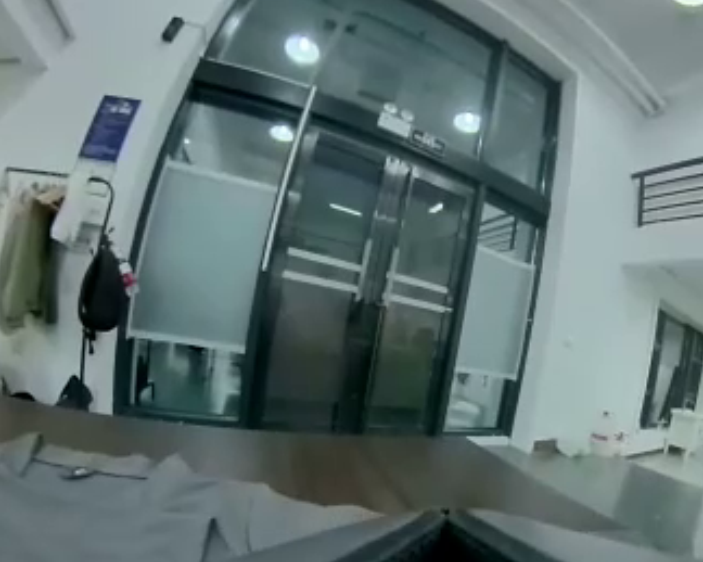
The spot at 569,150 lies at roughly 3.00 metres from the camera.
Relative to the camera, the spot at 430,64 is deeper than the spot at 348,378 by 0.46 metres.
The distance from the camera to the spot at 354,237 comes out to 2.63 metres.
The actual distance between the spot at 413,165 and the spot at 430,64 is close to 1.21 metres.
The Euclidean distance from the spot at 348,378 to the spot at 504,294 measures 1.71 metres.
